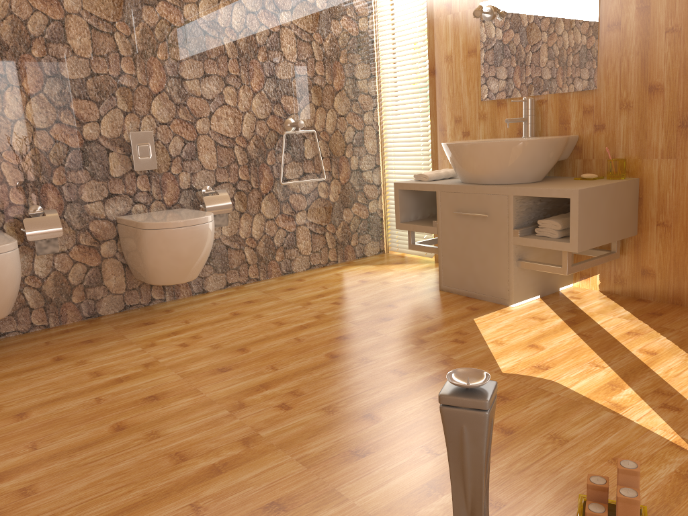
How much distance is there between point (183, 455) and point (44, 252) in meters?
1.55

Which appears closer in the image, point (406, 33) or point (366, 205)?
point (406, 33)

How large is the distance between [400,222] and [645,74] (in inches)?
54.7

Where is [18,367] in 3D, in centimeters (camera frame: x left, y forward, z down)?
(134, 245, 45)

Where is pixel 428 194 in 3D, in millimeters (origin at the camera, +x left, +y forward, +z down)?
(-491, 3469, -370)

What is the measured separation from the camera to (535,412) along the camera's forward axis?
5.90ft

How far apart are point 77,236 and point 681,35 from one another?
2906 mm

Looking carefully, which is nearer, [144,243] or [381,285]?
[144,243]

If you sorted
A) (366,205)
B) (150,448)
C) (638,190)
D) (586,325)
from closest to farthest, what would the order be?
(150,448)
(586,325)
(638,190)
(366,205)

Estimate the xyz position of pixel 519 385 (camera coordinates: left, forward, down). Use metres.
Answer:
(-0.58, 1.98, 0.43)

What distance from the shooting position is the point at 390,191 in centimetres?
411

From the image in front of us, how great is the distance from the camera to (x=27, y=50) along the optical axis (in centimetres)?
274

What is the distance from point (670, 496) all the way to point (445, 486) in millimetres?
508

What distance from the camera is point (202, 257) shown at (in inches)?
116

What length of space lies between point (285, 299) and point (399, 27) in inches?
80.8

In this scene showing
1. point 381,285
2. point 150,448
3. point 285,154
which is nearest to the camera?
point 150,448

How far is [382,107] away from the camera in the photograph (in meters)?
4.05

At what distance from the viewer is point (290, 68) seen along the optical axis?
3.58 m

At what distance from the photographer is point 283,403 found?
1.97 m

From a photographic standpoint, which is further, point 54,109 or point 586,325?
point 54,109

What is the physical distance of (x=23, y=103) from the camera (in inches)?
109

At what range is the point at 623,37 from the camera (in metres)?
2.69

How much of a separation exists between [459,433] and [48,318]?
2.60m
